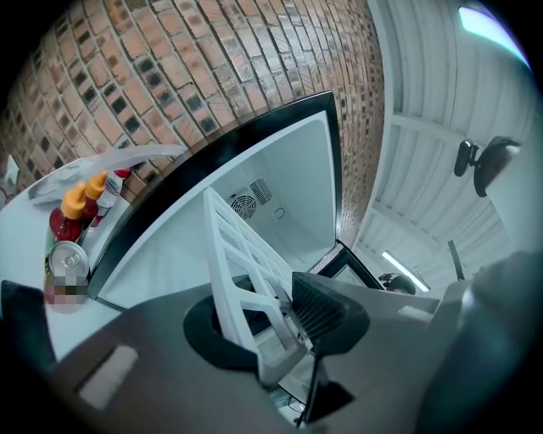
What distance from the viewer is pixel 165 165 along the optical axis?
293mm

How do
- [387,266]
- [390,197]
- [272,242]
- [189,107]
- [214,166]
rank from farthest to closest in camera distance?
[387,266] → [390,197] → [272,242] → [189,107] → [214,166]

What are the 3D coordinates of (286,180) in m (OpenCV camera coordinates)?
(0.037, -0.092, 0.340)

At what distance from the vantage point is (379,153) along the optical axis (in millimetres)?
1014

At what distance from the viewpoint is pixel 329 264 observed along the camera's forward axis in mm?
353

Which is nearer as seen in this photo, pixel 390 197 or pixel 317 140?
pixel 317 140

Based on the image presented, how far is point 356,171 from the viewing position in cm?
93.1

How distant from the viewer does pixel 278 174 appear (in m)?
0.35

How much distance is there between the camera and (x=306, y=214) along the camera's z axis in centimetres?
37.6

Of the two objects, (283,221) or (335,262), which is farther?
(283,221)

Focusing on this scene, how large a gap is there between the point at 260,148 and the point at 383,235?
10.539 ft

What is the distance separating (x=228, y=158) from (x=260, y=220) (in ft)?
1.16

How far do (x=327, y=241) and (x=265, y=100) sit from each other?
516 mm

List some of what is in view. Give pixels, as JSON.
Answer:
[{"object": "shelf", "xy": [233, 246]}, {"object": "tin can", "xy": [66, 263]}]

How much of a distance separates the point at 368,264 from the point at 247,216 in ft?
13.04

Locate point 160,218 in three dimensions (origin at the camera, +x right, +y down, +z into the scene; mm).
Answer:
(-106, 3, 99)

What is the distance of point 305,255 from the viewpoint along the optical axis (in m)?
0.40

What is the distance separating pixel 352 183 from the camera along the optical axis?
1000mm
